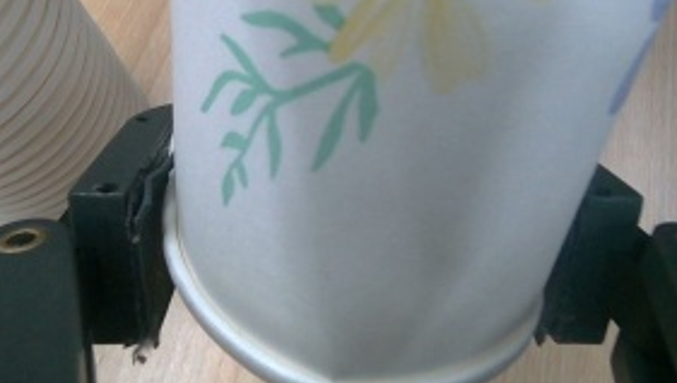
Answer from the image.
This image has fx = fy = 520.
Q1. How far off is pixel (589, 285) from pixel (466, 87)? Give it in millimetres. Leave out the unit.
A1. 50

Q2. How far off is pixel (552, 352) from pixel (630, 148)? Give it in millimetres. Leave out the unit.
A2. 77

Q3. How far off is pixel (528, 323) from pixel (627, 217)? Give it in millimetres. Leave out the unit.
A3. 21

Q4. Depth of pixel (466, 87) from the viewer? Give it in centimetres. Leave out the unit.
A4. 4.9

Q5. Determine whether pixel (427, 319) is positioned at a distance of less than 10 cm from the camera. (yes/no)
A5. yes

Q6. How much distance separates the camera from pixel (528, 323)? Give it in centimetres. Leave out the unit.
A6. 8.0

